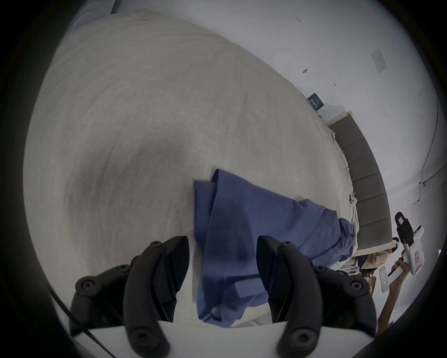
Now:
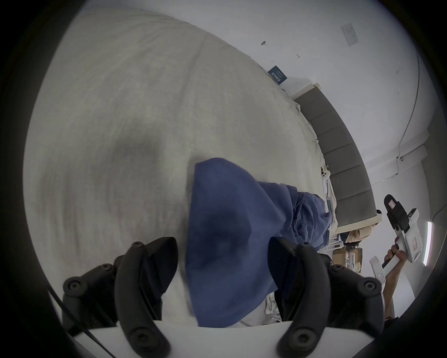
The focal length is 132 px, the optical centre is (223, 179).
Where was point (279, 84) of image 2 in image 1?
[316, 110]
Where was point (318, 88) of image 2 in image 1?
[350, 116]
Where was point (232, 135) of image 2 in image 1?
[304, 176]
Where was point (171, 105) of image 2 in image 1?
[279, 156]
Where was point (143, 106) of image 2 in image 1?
[268, 157]
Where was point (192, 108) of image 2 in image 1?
[287, 157]
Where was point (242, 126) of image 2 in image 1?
[307, 168]
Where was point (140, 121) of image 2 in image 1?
[270, 169]
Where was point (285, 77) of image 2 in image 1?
[322, 104]
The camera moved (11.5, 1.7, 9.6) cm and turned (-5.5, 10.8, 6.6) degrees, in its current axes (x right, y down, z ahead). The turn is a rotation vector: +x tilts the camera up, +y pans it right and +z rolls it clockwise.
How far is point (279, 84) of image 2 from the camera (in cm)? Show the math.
Same point in image 1: (316, 110)
Lens distortion: too large to triangulate
Depth by eye ≈ 92.5 cm
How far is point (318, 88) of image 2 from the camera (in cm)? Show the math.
Same point in image 1: (350, 116)
Lens distortion: too large to triangulate
Depth by eye ≈ 78.8 cm
